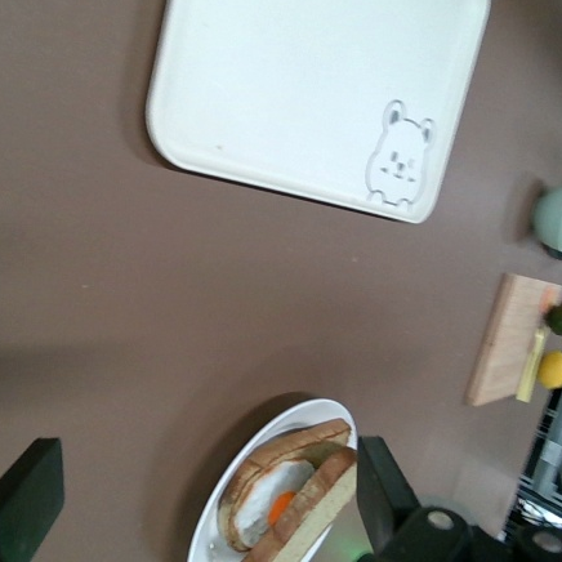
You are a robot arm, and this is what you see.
> Relative to the gripper's current aim, how far over and up or down is the white plate at pixel (313, 62)?
Needs 2.6 inches to the right and 7.6 inches up to point at the white plate at pixel (313, 62).
> Are my finger tips less than 30 inches off from the orange yolk? Write 1 for yes and 0 for no.
1
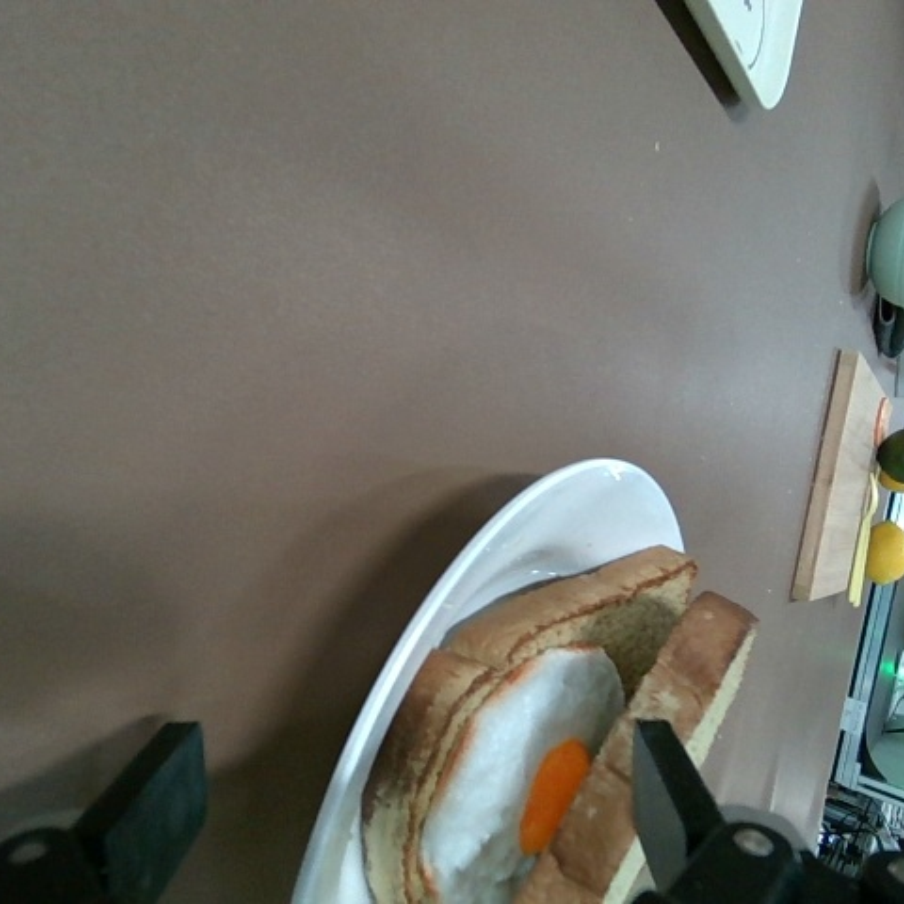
> Relative to the gripper's current aim, how far over and up or down is the white plate at pixel (599, 509)?
Needs 2.2 inches to the right and 1.5 inches up to point at the white plate at pixel (599, 509).
> Are my finger tips less than 1 inch off from the orange yolk? Write 1 for yes and 0 for no.
0
